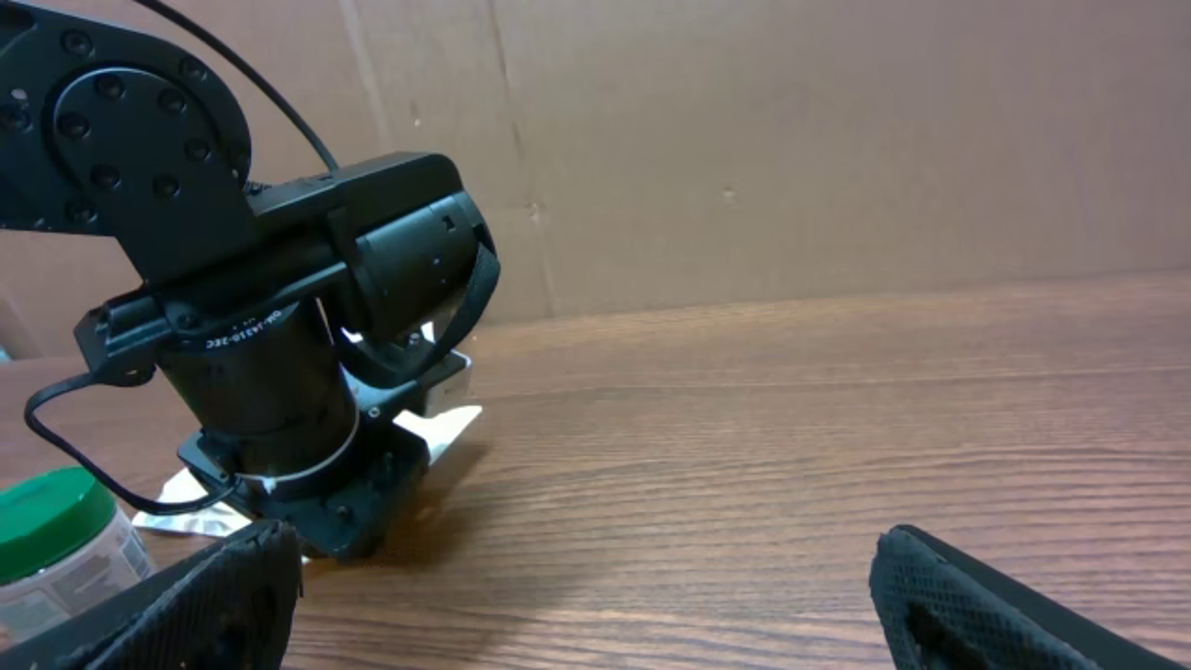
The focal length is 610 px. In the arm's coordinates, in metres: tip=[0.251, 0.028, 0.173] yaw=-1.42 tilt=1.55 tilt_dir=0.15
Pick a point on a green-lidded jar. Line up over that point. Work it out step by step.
Green-lidded jar: pixel (71, 549)
Going straight down, the gripper lands: below the picture
Gap right in the picture ≈ -0.297 m
Gap up in the picture ≈ 0.163 m
Picture right, in the arm's axes = (cos(yaw), sin(yaw)) = (cos(-1.42), sin(-1.42)) = (0.150, -0.989)
Picture up, in the arm's axes = (-sin(yaw), cos(yaw)) = (0.989, 0.150)
Move = gap right * picture right + gap up * picture up = -0.297 * (0.150, -0.989) + 0.163 * (0.989, 0.150) = (0.117, 0.318) m
New position = tip + move = (0.251, 0.028) + (0.117, 0.318) = (0.368, 0.346) m
Length of the move = sqrt(0.117^2 + 0.318^2) = 0.339 m
Lined up before moving (within 0.02 m)? 0.339 >= 0.02, so no
